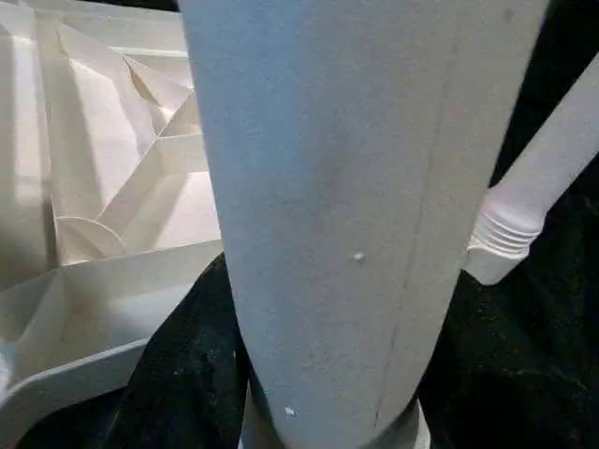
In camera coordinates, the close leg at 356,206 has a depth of 0.048 m.
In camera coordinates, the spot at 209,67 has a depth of 0.045 m.
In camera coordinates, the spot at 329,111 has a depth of 0.042 m.
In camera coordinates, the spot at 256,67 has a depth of 0.042 m.
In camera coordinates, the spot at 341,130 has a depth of 0.043 m.
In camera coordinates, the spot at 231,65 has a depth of 0.043 m.
